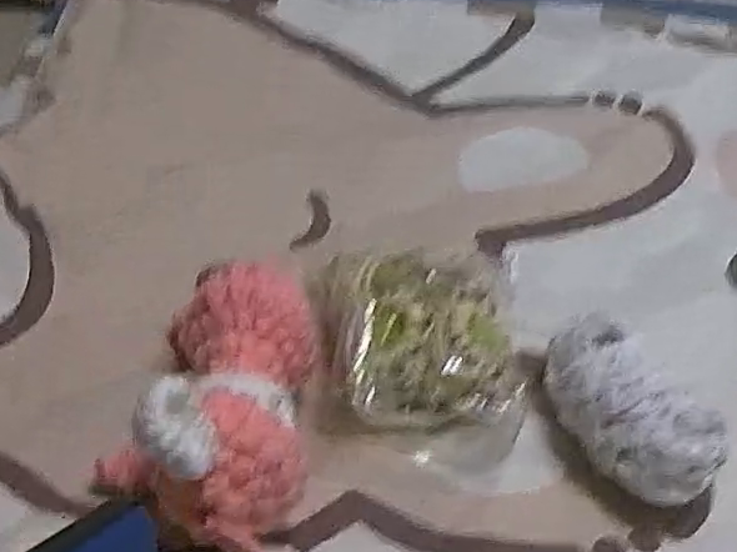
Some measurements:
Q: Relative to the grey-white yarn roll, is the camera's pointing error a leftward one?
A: yes
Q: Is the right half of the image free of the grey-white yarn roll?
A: no
